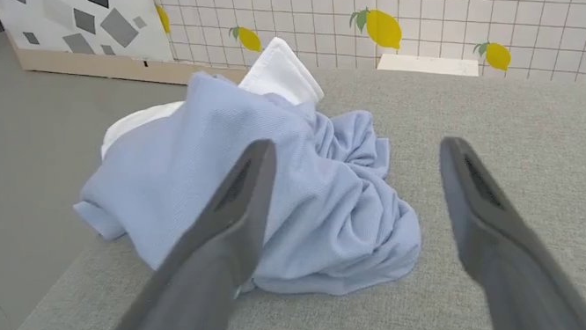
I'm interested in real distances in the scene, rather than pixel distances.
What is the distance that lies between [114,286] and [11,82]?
56.12 inches

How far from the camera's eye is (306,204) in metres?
0.23

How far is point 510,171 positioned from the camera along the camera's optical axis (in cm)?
31.8

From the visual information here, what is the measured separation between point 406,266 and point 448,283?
0.086 ft

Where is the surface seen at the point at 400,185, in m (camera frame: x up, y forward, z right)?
(-0.015, 0.321, 0.081)

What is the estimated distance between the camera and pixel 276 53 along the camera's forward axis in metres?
0.34

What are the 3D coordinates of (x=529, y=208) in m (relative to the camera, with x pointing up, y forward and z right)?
(-0.031, 0.287, 0.163)

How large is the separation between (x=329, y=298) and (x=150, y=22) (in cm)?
108.4

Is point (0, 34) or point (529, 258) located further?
point (0, 34)

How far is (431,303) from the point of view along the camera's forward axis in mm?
249

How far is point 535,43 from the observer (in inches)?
34.04

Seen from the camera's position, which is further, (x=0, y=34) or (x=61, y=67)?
(x=0, y=34)

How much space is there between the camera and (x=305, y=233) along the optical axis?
0.764 ft

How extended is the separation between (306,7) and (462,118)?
702 mm

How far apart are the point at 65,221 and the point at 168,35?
0.53m

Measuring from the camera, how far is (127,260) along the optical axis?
12.83 inches

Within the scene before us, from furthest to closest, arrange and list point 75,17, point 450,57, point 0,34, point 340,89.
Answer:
point 0,34 > point 75,17 > point 450,57 > point 340,89

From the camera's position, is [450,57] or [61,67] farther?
[61,67]

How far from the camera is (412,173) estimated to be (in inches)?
13.04

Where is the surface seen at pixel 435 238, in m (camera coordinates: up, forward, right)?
(-0.048, 0.280, 0.093)

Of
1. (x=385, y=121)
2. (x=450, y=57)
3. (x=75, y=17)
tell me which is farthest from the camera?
(x=75, y=17)

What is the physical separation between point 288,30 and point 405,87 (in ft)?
2.13

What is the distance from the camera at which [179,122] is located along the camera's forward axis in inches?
9.32
